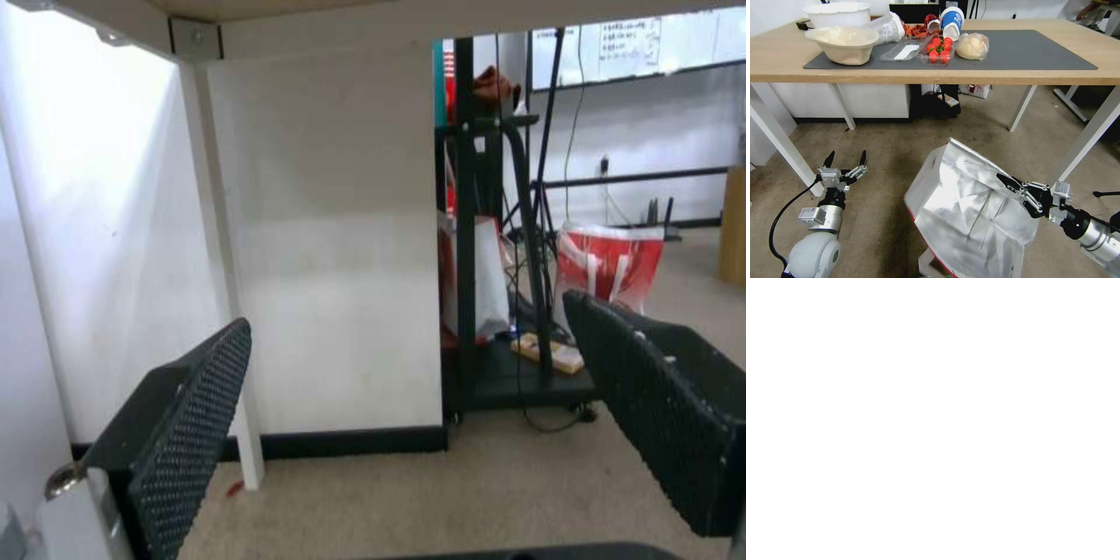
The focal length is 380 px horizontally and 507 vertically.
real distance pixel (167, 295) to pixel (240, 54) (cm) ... 45.7
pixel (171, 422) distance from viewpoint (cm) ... 7.5
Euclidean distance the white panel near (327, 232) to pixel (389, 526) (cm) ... 45.1
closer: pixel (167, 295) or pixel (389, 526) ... pixel (389, 526)
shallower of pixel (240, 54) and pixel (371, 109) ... pixel (240, 54)
